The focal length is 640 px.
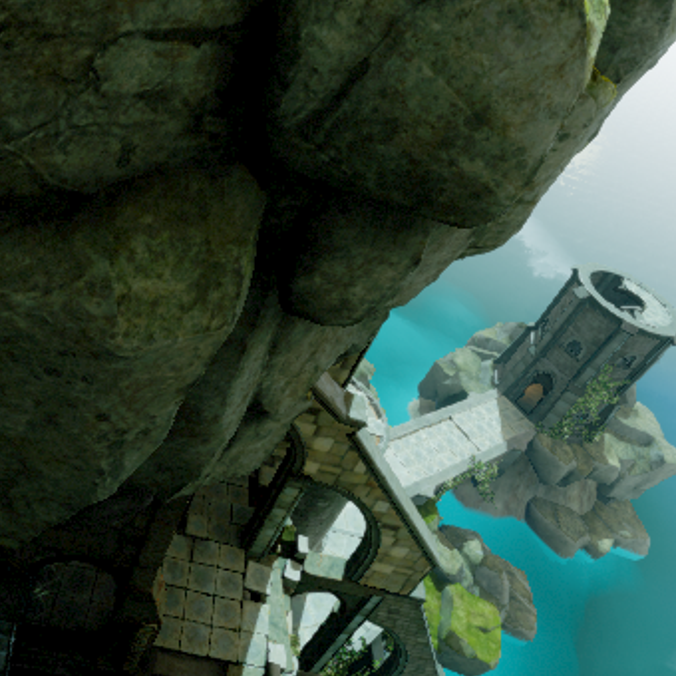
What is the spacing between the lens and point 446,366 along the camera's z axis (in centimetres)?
5117

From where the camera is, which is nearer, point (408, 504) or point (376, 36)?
point (376, 36)

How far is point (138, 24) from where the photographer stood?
3037 millimetres

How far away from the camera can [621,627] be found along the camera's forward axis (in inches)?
2093

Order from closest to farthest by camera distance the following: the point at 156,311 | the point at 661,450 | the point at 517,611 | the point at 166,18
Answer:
the point at 166,18 → the point at 156,311 → the point at 517,611 → the point at 661,450

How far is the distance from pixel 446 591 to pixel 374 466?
21462 millimetres

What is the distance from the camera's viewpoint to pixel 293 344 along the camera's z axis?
8.09 metres

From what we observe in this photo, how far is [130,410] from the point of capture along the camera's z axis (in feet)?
17.7

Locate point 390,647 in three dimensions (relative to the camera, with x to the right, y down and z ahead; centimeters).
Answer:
(232, 1536, 3534)

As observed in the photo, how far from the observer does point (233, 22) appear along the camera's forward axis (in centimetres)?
345

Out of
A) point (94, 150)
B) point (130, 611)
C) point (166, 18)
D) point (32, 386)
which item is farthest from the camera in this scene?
point (130, 611)

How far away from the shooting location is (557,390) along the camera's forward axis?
150 ft

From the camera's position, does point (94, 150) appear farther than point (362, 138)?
No

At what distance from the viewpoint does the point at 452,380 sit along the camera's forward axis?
49041 mm

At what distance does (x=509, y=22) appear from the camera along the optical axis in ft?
11.9

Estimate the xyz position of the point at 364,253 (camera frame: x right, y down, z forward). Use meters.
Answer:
(0.19, -0.72, 5.24)

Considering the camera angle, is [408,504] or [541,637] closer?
[408,504]

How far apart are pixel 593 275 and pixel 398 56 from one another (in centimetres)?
4570

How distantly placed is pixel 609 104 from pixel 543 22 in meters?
3.15

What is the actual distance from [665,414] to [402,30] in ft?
283

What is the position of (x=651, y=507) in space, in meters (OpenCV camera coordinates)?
(29.27, 15.56, 68.68)

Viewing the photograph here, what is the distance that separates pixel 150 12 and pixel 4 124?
38.0 inches

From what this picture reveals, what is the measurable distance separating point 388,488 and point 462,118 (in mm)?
16982
